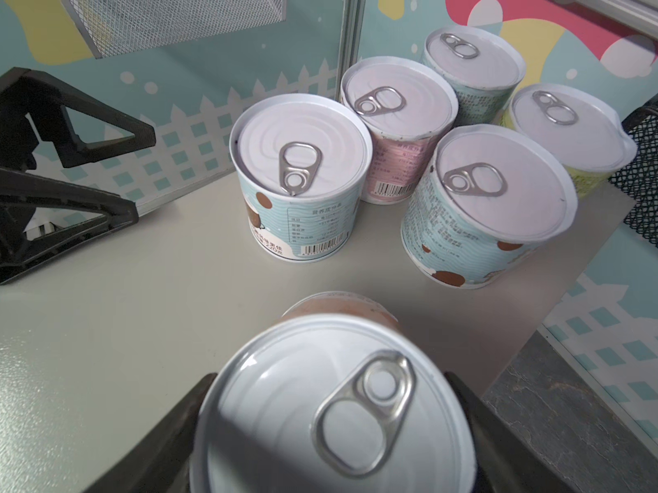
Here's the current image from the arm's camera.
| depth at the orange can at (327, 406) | 0.072 metres |
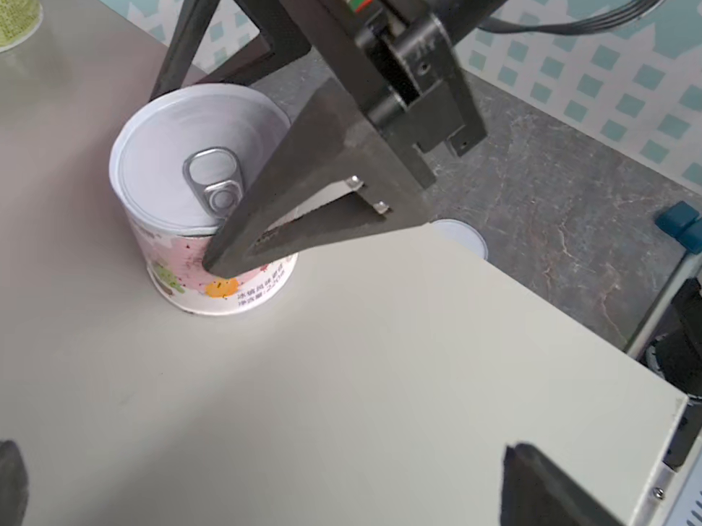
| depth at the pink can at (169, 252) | 0.175 metres |
